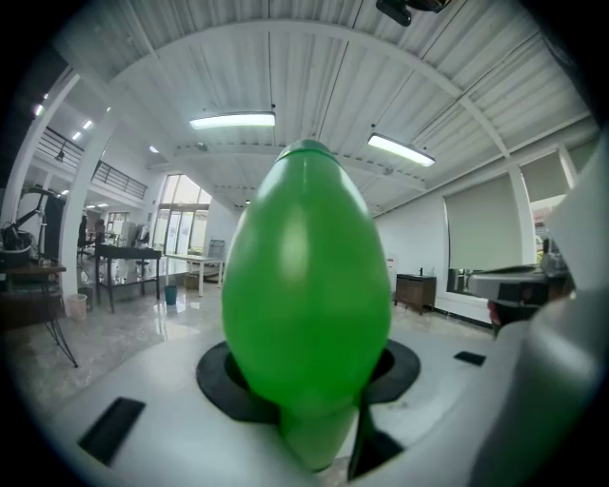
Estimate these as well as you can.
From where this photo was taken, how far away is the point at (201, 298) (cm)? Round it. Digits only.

251

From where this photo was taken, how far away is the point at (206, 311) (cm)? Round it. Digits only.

200

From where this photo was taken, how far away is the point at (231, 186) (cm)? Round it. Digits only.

414

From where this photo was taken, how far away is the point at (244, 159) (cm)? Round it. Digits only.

277

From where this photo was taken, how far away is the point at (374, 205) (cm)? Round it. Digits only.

467

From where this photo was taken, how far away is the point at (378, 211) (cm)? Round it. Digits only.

468

